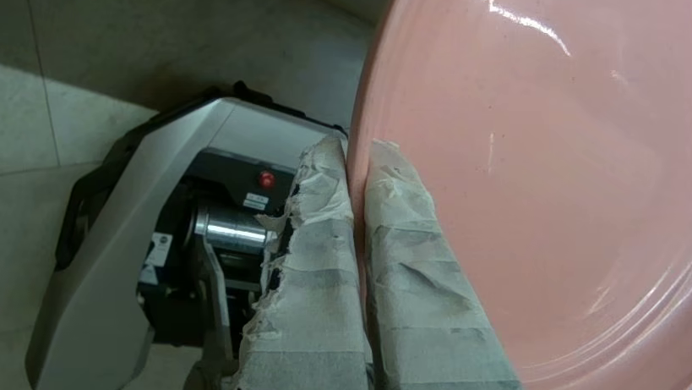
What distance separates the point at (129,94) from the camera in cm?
I'd estimate 101.7 cm.
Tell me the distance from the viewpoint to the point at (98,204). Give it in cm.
Roughly 85.4 cm from the viewpoint.
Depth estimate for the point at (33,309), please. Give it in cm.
It's roughly 106.3 cm from the lens.
